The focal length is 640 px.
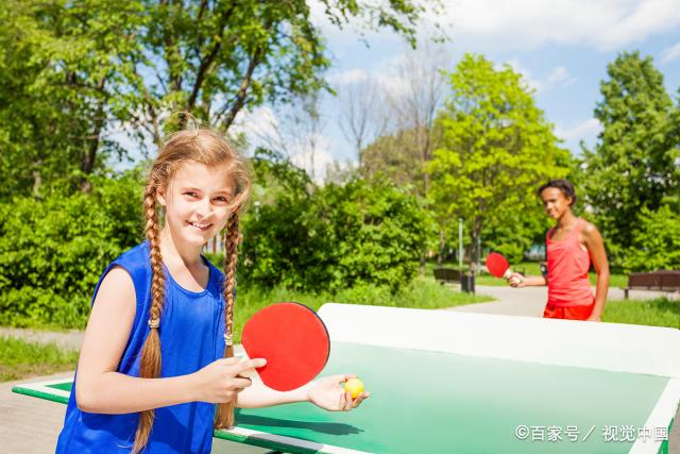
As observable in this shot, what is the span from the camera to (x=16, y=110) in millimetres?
13836

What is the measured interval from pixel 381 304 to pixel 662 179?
31.4 metres

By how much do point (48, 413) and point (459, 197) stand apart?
2334 centimetres

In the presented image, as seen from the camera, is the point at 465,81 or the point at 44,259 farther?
the point at 465,81

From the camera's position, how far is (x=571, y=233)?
16.3 ft

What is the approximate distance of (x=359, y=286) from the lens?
11539 mm

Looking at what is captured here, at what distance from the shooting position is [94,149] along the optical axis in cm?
1408

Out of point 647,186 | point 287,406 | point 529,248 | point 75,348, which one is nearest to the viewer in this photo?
point 287,406

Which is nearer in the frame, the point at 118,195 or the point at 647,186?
the point at 118,195

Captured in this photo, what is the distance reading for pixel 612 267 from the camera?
38.3 m

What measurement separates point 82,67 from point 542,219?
103 ft

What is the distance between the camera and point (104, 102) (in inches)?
488

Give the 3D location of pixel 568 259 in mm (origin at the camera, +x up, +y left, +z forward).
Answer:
(-255, -1771, 4934)

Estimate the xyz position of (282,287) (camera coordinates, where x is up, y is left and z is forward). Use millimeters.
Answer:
(-1117, 1068, 11766)

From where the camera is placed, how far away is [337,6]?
35.9ft

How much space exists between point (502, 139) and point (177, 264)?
25733mm

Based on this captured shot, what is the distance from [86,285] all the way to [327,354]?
8741mm

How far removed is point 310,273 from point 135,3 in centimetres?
541

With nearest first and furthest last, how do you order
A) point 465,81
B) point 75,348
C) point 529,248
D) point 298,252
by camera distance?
point 75,348, point 298,252, point 465,81, point 529,248

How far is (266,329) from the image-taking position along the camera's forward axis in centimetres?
201

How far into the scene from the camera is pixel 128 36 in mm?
10758

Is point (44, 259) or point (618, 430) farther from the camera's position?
point (44, 259)

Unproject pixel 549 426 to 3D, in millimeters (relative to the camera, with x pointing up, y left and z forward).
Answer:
(-1119, -1175, 3572)
